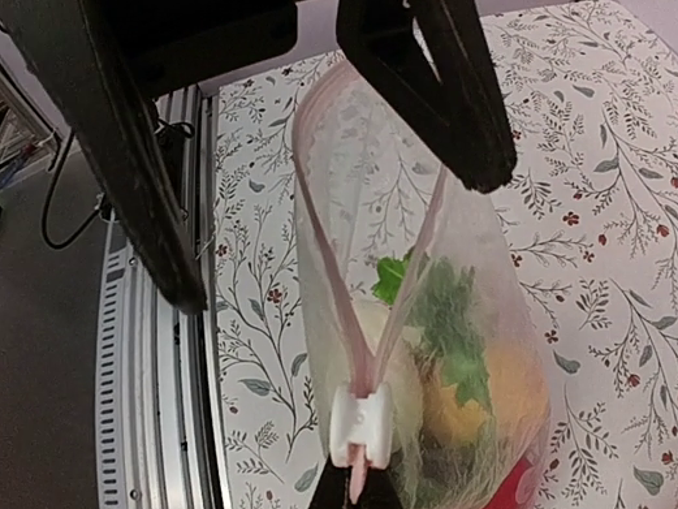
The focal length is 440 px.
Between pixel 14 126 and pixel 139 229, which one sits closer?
pixel 139 229

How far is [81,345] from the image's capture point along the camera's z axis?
46.7cm

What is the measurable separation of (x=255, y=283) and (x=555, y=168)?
0.347 meters

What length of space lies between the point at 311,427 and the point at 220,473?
0.320ft

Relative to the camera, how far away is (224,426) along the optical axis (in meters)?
0.386

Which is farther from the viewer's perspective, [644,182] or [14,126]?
[14,126]

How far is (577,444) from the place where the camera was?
1.009 feet

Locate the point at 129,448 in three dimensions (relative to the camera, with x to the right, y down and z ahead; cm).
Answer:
(-21.4, 20.0, 39.1)

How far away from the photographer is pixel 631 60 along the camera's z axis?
1.637ft

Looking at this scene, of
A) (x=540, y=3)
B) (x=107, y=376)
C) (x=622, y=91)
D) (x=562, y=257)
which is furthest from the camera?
(x=540, y=3)

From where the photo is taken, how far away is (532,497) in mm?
291

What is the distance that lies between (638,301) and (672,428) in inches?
4.90

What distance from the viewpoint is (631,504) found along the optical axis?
0.879 ft

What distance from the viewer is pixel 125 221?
2.46 inches

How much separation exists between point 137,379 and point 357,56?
0.425 meters

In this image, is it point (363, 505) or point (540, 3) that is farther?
point (540, 3)

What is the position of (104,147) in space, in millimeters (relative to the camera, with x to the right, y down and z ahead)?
(-36, -16, 61)

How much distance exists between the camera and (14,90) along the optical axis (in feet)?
1.902

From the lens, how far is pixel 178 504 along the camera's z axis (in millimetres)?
354

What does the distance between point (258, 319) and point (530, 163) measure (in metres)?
0.336

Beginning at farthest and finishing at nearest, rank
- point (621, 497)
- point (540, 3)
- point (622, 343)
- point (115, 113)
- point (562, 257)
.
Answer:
point (540, 3), point (562, 257), point (622, 343), point (621, 497), point (115, 113)

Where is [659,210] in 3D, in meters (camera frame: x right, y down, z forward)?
(0.341, -0.044, 0.386)

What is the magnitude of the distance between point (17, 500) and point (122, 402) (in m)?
0.211
